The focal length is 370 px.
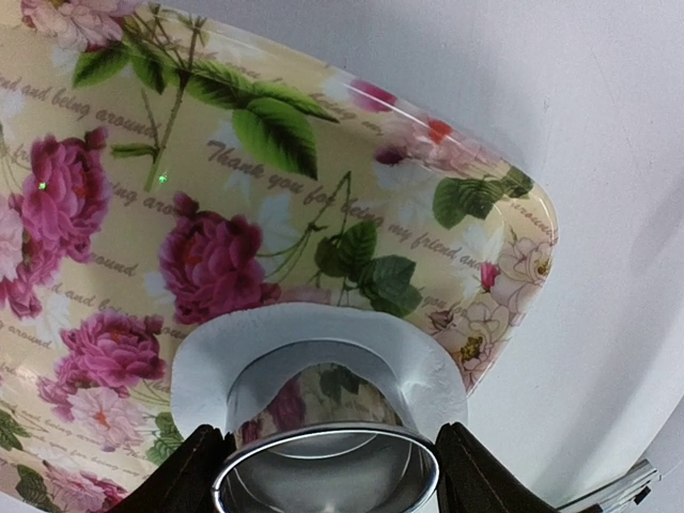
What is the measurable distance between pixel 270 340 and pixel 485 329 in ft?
0.228

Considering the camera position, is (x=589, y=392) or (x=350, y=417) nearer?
(x=350, y=417)

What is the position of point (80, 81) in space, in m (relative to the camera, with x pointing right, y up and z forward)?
(-0.066, 0.046, 0.073)

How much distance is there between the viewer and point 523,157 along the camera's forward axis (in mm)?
106

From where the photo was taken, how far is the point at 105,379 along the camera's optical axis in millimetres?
105

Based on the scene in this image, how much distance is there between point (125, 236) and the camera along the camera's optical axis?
0.295 feet

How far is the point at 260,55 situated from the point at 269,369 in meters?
0.081

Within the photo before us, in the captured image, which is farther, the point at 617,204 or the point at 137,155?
the point at 617,204

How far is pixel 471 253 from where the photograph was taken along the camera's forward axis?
0.370ft

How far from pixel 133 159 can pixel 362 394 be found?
8.5 centimetres

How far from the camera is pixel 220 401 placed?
0.356 feet

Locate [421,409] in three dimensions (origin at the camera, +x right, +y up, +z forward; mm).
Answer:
(29, -51, 114)

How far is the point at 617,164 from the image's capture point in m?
0.113

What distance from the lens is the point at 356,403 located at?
8.5cm

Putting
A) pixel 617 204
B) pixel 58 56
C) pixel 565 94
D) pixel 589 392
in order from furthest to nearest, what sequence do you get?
pixel 589 392 > pixel 617 204 > pixel 565 94 > pixel 58 56

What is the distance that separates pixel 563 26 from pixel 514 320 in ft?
0.330

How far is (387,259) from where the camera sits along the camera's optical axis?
0.108 metres

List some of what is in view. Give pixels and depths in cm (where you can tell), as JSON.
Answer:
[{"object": "dough", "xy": [428, 370], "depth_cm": 11.3}, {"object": "flowered tray", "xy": [214, 161], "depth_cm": 8.8}, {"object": "metal ring", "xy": [327, 472]}]
